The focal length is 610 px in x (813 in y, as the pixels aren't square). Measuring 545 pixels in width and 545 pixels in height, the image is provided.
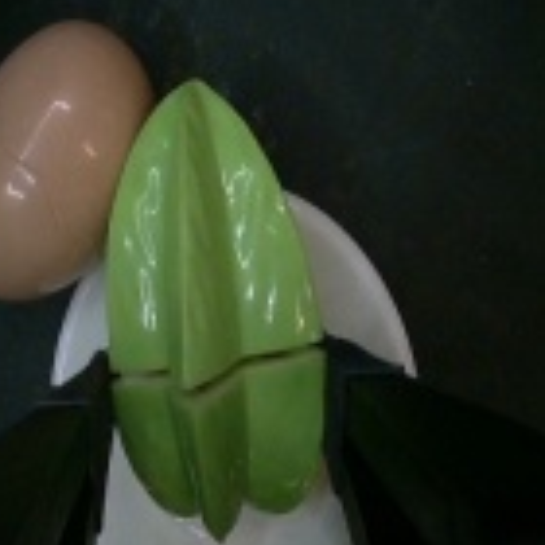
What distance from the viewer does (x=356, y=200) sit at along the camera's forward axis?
176 millimetres

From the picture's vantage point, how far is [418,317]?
17.7cm

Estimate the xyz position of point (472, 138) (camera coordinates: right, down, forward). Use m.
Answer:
(0.054, -0.028, 0.175)

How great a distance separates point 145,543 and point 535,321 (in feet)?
0.40

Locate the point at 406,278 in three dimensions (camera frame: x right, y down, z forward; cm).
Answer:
(3.7, 0.1, 17.7)

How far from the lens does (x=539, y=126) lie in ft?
0.57

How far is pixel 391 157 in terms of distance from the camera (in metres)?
0.17

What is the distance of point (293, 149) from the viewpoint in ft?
0.57

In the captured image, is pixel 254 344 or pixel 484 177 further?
pixel 484 177

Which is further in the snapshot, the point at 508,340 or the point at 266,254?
the point at 508,340

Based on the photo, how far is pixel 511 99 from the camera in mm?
174

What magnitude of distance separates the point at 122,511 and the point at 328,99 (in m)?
0.11

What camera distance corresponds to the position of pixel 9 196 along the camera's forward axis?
0.14 metres

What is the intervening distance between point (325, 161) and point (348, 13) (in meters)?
0.03

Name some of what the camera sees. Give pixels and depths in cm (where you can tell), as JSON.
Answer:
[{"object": "tan egg", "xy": [48, 157], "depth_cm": 14.0}, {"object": "starfruit", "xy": [223, 321]}]

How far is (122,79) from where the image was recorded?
14.7 cm

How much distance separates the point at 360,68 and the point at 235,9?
3.7cm
